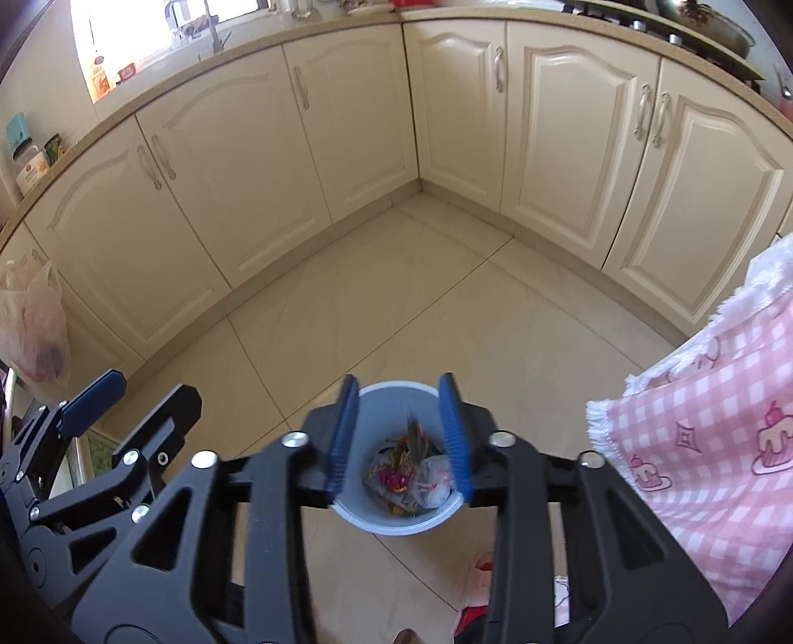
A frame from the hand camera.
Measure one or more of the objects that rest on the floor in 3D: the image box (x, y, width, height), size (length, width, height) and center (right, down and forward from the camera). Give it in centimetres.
1. light blue trash bin: [333, 381, 130, 155]; [24.2, 20.0, 25.4]; [-0.3, 27.6, 52.4] cm

